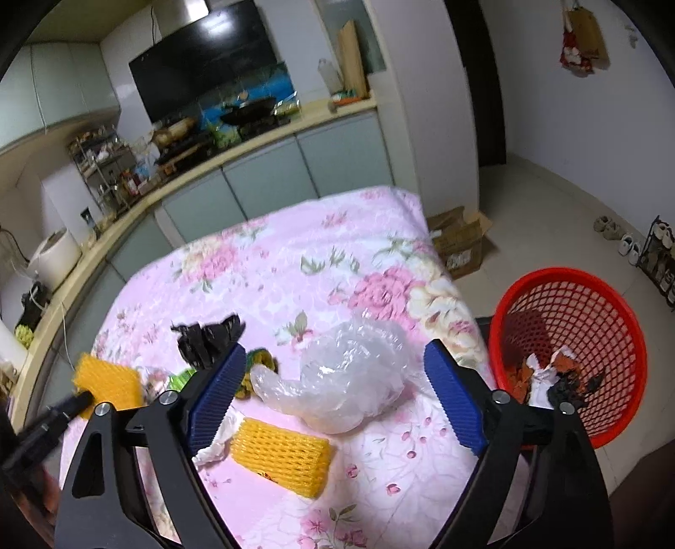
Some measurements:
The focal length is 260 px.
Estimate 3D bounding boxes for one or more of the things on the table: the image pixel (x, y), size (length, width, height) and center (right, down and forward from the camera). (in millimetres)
1. clear plastic bag: [354, 371]; [110, 48, 71]; [6, 73, 163] mm

